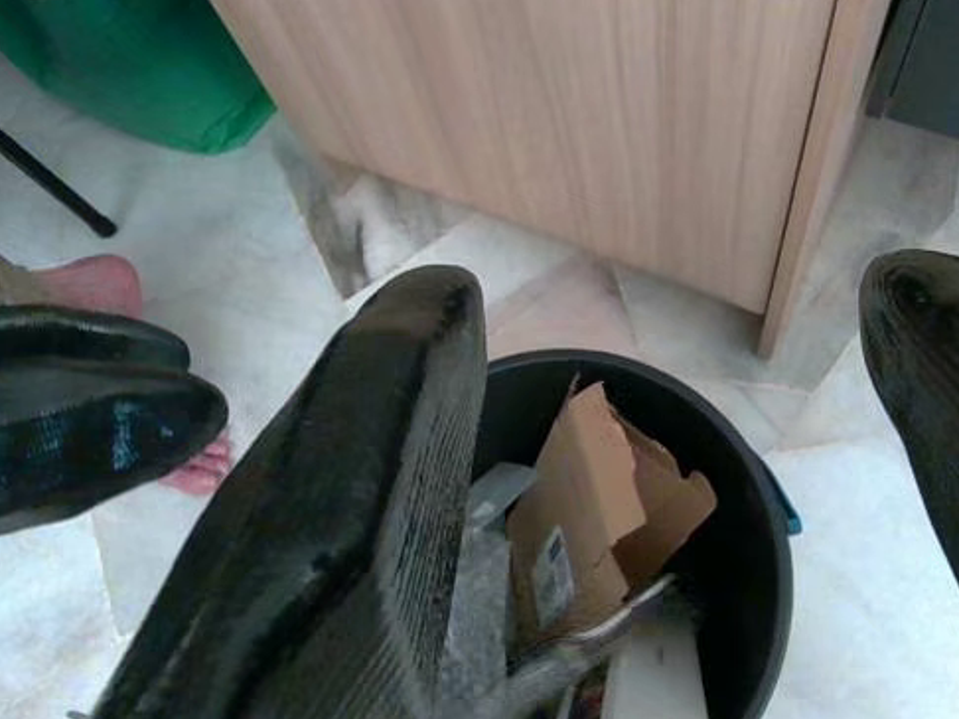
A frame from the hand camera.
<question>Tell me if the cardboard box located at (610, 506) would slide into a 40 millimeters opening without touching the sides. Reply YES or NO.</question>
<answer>NO</answer>
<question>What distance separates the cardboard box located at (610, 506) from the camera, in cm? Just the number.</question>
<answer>47.5</answer>
